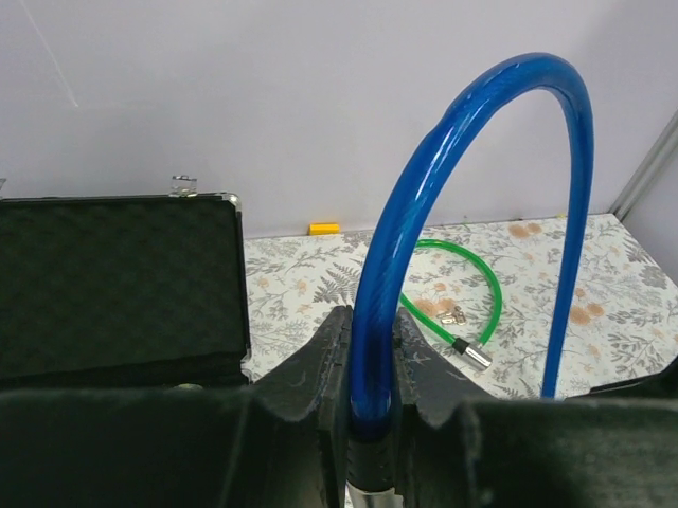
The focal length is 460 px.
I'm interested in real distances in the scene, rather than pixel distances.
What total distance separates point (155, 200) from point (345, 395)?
45.1cm

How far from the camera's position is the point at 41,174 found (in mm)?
627

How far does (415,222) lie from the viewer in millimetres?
114

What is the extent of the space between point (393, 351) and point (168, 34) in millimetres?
549

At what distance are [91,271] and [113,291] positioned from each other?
0.102ft

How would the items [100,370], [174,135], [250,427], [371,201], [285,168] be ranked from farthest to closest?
[371,201] → [285,168] → [174,135] → [100,370] → [250,427]

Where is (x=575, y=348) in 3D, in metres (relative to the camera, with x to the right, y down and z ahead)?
(0.366, 0.147, 0.671)

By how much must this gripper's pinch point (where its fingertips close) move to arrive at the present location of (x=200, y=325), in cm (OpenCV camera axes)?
(-17.3, 6.5, 40.6)

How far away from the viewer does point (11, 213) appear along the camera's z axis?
1.571 feet

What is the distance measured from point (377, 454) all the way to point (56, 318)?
20.06 inches

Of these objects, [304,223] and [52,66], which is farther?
[304,223]

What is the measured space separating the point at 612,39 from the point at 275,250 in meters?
0.61

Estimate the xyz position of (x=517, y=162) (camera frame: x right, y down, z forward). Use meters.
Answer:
(0.316, -0.162, 0.781)

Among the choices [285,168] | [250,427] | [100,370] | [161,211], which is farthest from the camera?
[285,168]

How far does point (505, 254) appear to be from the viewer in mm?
805

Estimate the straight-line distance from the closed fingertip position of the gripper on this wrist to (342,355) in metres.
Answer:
0.05

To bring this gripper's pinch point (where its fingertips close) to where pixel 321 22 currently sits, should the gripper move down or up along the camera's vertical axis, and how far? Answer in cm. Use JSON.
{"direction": "up", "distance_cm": 30.0}

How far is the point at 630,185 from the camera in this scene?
2.914 ft

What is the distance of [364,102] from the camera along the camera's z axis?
644 mm

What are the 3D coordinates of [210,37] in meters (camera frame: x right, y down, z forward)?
(-0.148, -0.252, 0.544)

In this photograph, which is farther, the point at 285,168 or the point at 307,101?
the point at 285,168

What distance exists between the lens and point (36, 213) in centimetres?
48.4

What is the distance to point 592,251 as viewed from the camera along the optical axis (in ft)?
2.73

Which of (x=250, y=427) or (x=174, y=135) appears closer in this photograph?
(x=250, y=427)

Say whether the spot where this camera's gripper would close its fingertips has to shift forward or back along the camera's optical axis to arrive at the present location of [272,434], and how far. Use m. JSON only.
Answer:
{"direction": "back", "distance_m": 0.104}

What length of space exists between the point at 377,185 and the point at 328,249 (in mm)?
134

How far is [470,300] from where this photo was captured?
72.1 cm
